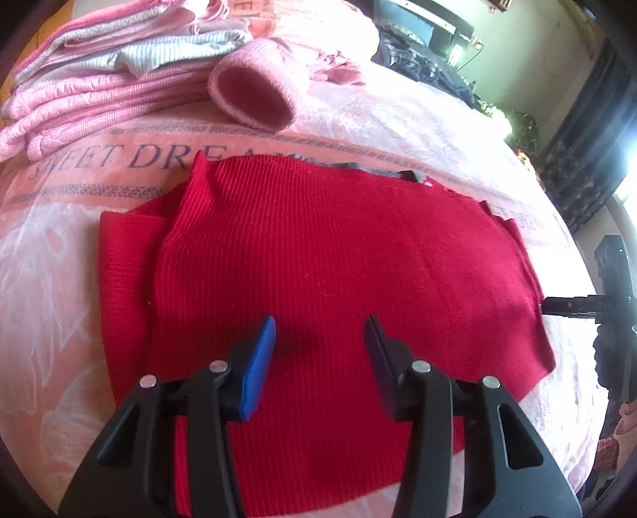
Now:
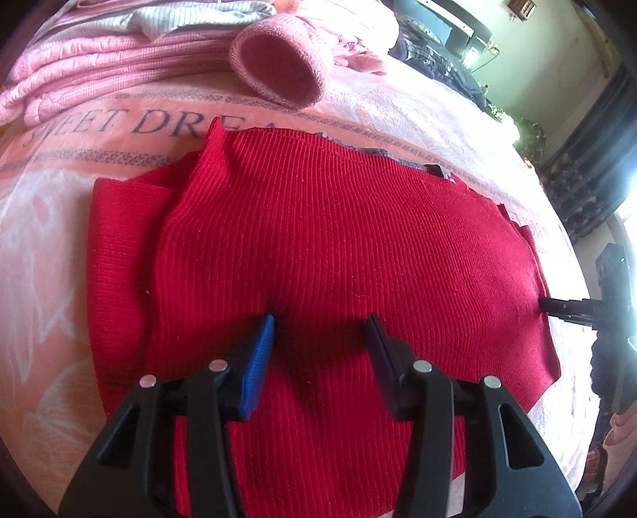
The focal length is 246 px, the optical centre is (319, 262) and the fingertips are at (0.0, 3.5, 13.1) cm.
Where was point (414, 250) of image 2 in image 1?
[379, 254]
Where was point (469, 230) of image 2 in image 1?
[441, 230]
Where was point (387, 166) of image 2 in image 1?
[357, 178]
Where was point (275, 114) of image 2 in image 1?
[253, 140]
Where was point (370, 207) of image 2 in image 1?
[337, 218]
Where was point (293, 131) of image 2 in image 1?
[267, 156]
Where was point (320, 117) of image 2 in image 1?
[296, 138]
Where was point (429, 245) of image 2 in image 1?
[395, 248]
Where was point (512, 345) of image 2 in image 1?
[492, 337]
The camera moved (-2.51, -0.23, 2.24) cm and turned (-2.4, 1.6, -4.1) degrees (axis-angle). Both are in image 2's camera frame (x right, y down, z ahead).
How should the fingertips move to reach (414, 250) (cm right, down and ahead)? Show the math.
Same point in image 1: (379, 254)
Lens distortion: too large to triangulate
Depth ~ 16.1 cm
Right of the camera ~ 6.6 cm
Down from the camera ~ -0.9 cm
From the fingertips = (right, down, depth) - fingertips = (6.6, -0.9, 16.1) - (0.0, 3.5, 13.1) = (6.6, -4.4, 3.0) cm
Between the fingers? no
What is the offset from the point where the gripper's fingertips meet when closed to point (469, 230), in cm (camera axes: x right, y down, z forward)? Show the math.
Same point in image 1: (441, 230)
Lens distortion: too large to triangulate
Depth ~ 20.3 cm
Right of the camera ~ 14.4 cm
Down from the camera ~ -3.1 cm
From the fingertips = (right, down, depth) - fingertips = (14.4, -3.1, 20.3) - (0.0, 3.5, 13.1) = (14.4, -6.6, 7.2) cm
Between the fingers? no
